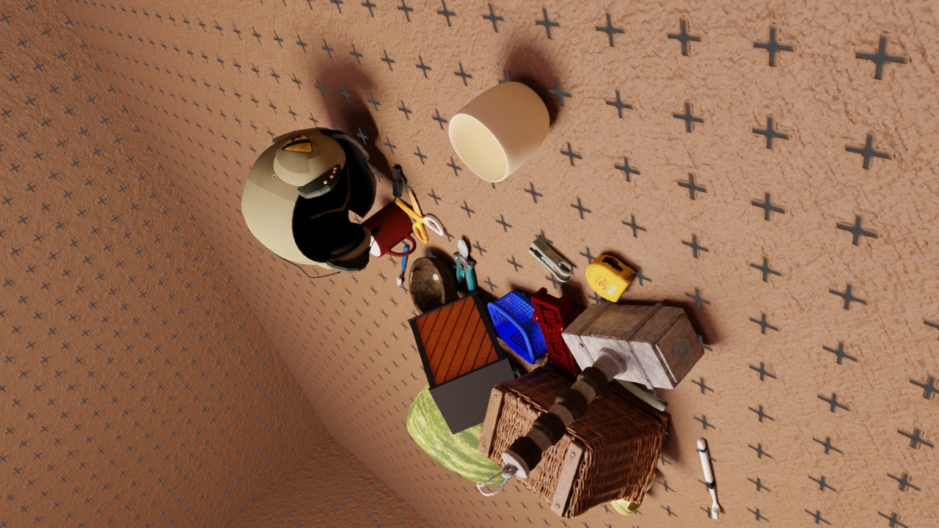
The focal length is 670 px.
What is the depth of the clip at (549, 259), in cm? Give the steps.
Edges: (533, 240), (570, 278)
Physical span: about 7.7 cm
Span in the image = sqrt((570 - 533)^2 + (278 - 240)^2) = 53 px
Distance = focal length * physical span / span in the image = 670 * 7.7 / 53 = 97.3 cm
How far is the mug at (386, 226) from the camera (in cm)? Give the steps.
Edges: (390, 202), (390, 255)
Physical span: about 10.2 cm
Span in the image = 255 - 202 = 53 px
Distance = focal length * physical span / span in the image = 670 * 10.2 / 53 = 128.9 cm
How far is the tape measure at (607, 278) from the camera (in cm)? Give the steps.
Edges: (591, 262), (626, 290)
Physical span: about 6.1 cm
Span in the image = sqrt((626 - 591)^2 + (290 - 262)^2) = 45 px
Distance = focal length * physical span / span in the image = 670 * 6.1 / 45 = 90.8 cm
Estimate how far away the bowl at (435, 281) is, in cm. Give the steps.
Edges: (419, 257), (439, 307)
Physical span: about 10.3 cm
Span in the image = sqrt((439 - 419)^2 + (307 - 257)^2) = 54 px
Distance = focal length * physical span / span in the image = 670 * 10.3 / 54 = 127.8 cm
